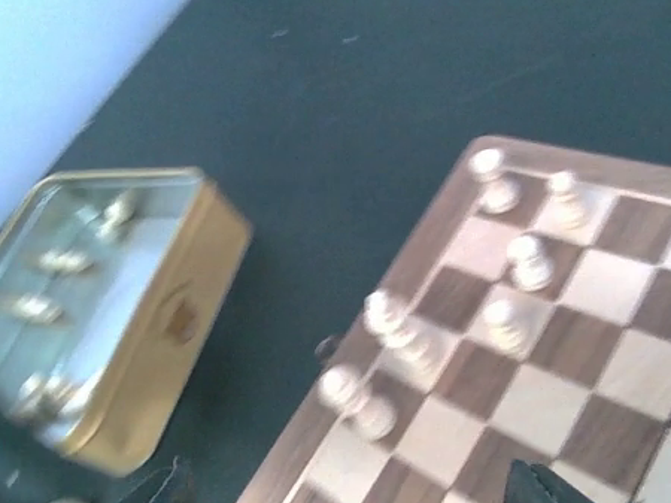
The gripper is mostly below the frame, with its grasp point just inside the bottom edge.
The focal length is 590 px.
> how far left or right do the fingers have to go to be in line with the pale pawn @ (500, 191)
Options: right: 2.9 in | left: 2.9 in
right: 2.9 in
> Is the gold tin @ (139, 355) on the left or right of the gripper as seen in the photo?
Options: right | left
left
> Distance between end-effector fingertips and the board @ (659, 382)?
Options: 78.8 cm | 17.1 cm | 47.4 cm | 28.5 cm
17.1 cm
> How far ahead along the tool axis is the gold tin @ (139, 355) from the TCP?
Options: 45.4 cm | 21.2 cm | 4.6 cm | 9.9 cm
21.2 cm
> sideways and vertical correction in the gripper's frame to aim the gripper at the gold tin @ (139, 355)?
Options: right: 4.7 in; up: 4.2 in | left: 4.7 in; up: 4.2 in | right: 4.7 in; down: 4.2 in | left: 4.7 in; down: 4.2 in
left: 4.7 in; down: 4.2 in
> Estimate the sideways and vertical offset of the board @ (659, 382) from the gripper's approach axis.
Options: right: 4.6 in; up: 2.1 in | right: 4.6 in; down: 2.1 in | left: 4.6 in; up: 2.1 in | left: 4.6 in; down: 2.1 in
right: 4.6 in; down: 2.1 in
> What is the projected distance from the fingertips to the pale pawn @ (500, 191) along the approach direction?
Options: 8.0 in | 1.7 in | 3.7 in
8.0 in
